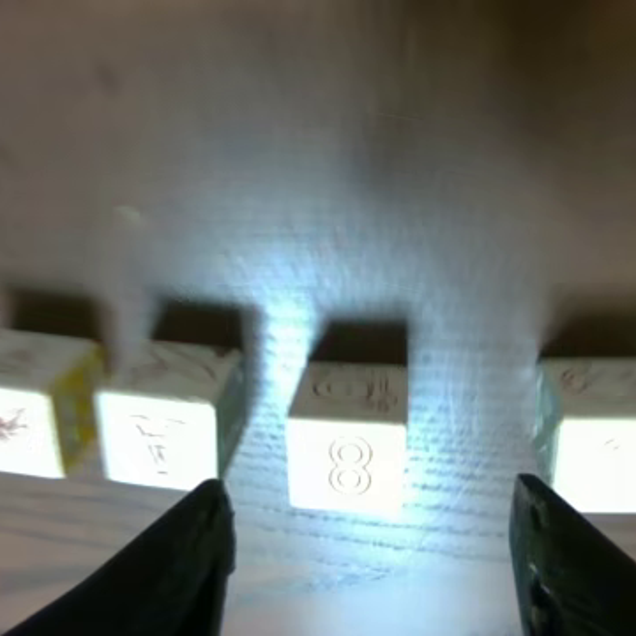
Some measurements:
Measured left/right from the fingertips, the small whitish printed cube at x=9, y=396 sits 94 millimetres to the left.
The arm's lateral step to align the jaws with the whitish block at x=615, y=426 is 63 millimetres to the right.
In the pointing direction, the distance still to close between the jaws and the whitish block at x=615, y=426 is 46 millimetres.
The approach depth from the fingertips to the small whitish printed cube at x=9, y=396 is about 58 millimetres.
